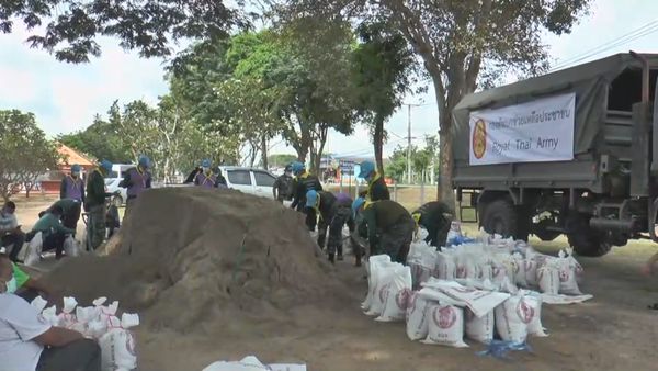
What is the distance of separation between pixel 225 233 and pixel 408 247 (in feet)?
7.21

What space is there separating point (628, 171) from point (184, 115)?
111 ft

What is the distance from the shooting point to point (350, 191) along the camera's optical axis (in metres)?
28.6

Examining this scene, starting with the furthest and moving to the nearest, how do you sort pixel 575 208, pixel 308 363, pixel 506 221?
1. pixel 506 221
2. pixel 575 208
3. pixel 308 363

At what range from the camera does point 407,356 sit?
202 inches

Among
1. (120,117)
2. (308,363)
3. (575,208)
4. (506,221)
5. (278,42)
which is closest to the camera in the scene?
(308,363)

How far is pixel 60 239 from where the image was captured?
32.9 feet

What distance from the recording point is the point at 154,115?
4016cm

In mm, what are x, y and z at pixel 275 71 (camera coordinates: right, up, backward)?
(-2330, 4971, -29656)

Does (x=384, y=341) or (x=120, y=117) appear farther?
(x=120, y=117)

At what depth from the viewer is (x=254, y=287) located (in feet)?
21.3

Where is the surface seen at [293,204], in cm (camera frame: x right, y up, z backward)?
(-56, -30, -1073)

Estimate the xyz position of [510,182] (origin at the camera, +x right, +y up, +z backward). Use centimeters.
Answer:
(276, 4, -1031)

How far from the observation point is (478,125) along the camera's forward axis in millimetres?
11375

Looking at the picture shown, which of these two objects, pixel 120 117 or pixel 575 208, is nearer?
pixel 575 208

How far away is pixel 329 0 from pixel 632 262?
29.5ft

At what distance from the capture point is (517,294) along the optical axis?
224 inches

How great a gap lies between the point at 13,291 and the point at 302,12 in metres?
12.7

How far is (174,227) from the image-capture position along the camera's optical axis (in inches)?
274

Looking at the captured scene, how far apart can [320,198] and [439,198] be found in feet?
20.9

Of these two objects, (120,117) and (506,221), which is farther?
(120,117)

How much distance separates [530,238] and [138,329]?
10.7 metres

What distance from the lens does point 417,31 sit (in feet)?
52.4
